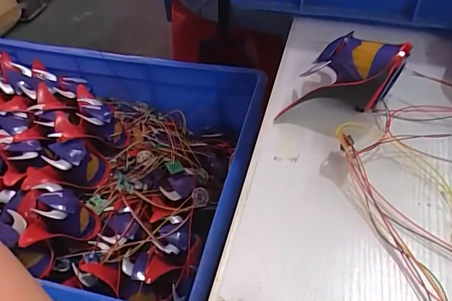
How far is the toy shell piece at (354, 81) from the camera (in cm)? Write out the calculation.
Edge pixels: (275, 120), (412, 44)
Physical span ≈ 13.3 cm
Apparent span = sqrt((412 - 275)^2 + (120 - 44)^2) = 157 px
Focal length ≈ 400 px
Depth = focal length * physical span / apparent span = 400 * 13.3 / 157 = 33.9 cm
